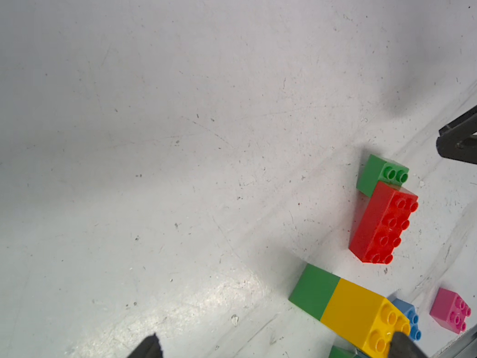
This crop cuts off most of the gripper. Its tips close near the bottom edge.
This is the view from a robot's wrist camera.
the yellow lego brick depth estimate: 189 millimetres
the attached green cube at (316, 286) approach depth from the gripper tips: 106 millimetres
depth reading for the small green studded cube at (380, 171): 266 millimetres
lateral correction for the small green studded cube at (380, 171): right
